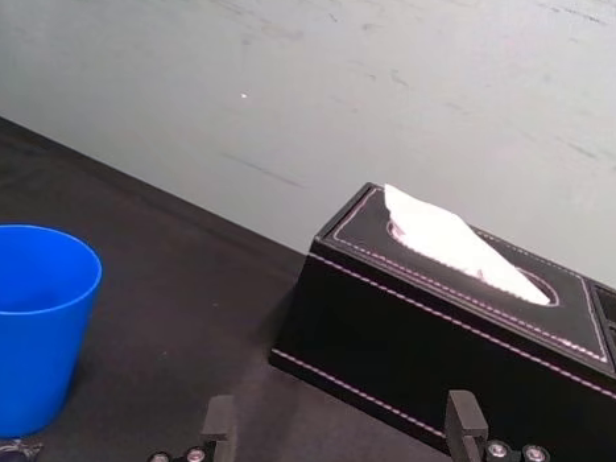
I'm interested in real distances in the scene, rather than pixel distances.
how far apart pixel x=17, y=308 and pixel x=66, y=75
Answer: ~652 millimeters
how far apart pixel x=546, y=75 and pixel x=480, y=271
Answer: ~372 millimeters
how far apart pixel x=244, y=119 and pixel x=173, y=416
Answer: ~517 millimeters
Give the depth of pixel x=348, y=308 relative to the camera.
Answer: ~295 millimeters
